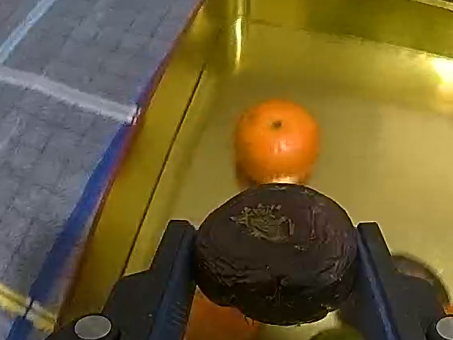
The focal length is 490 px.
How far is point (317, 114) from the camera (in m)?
0.245
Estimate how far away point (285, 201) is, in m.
0.115
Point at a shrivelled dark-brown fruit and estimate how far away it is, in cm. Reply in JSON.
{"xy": [275, 248], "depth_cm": 10.4}
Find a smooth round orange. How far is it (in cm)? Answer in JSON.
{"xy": [275, 140], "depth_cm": 20.2}
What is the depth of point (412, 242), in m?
0.205
